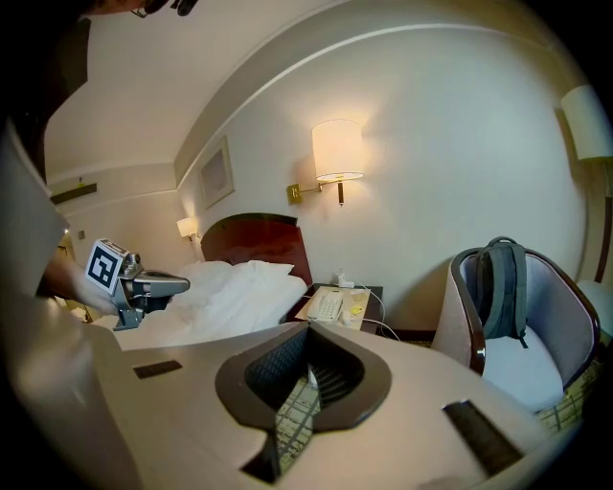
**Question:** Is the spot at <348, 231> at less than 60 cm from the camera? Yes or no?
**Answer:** No

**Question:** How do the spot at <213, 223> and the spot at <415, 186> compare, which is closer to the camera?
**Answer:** The spot at <415, 186> is nearer.

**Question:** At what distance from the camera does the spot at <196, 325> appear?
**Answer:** Roughly 57.5 cm from the viewpoint.

